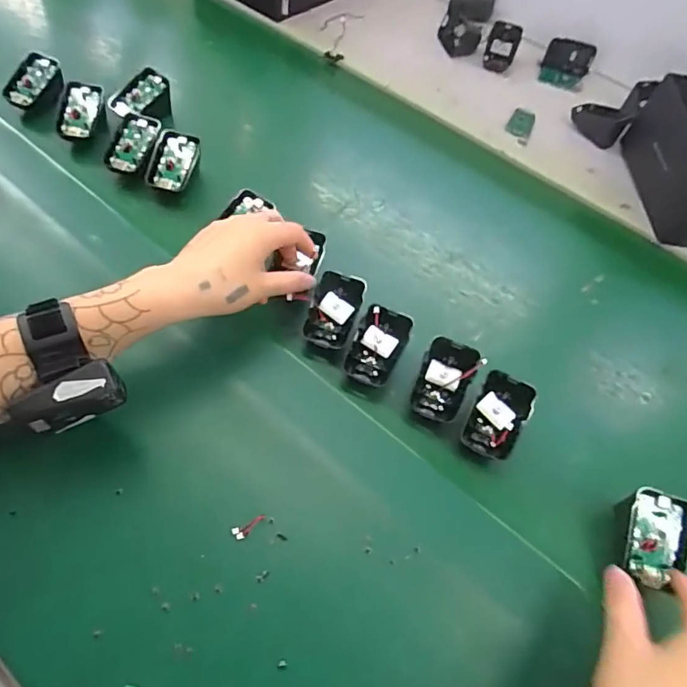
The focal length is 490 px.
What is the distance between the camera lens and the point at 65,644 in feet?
0.98

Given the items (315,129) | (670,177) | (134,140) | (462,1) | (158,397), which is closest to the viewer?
(158,397)

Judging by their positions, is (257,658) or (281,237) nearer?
(257,658)

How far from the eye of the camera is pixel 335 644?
31.6cm

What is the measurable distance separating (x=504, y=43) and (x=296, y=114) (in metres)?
0.32

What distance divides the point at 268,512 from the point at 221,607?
72 millimetres

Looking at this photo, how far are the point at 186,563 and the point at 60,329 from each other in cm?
18.5

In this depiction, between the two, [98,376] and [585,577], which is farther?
[585,577]

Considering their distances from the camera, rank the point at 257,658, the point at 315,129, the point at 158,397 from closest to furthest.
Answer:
the point at 257,658 < the point at 158,397 < the point at 315,129

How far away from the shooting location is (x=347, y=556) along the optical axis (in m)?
0.35

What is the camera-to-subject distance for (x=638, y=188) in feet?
2.09

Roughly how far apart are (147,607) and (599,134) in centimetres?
74.9

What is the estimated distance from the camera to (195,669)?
0.30m

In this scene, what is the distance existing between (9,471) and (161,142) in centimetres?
36.4

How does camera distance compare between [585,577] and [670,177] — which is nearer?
[585,577]

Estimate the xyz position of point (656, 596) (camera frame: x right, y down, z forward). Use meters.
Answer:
(0.223, 0.182, 0.354)

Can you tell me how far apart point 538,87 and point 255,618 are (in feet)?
2.56

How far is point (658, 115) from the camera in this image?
0.63 meters

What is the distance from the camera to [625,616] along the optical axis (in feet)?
0.96

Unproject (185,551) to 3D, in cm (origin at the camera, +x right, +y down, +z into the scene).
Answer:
(-11.5, 15.0, 33.5)

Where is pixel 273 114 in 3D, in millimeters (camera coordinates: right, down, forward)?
(-112, -352, 777)

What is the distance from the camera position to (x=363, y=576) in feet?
1.12

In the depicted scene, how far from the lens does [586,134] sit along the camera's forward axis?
691 millimetres
